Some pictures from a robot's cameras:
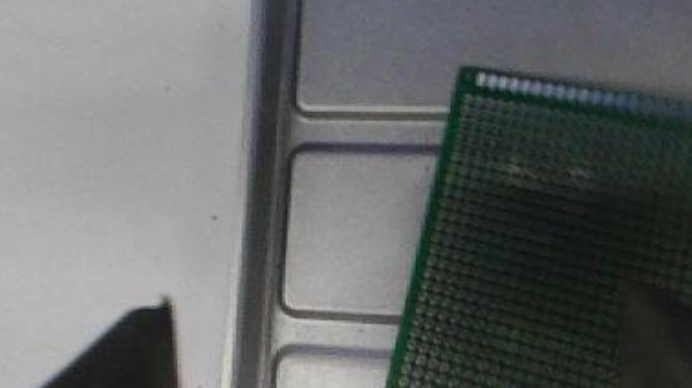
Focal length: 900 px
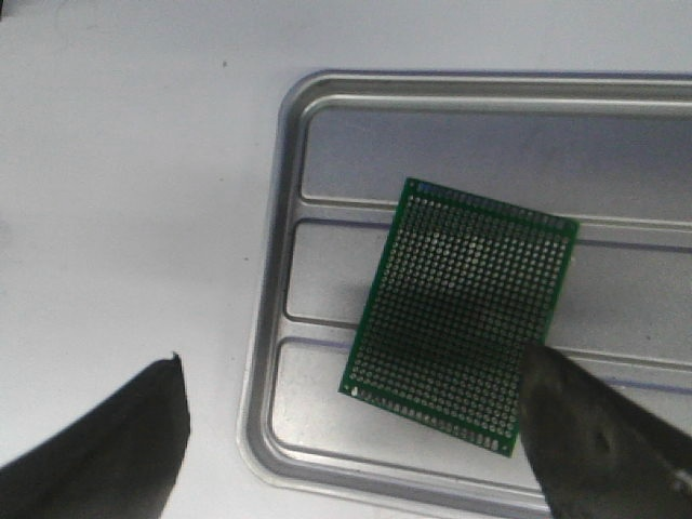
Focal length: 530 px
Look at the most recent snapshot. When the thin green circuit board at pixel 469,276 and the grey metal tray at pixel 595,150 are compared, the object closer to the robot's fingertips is the thin green circuit board.
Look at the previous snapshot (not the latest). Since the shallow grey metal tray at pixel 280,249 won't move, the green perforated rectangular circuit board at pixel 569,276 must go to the left in the image to meet it.
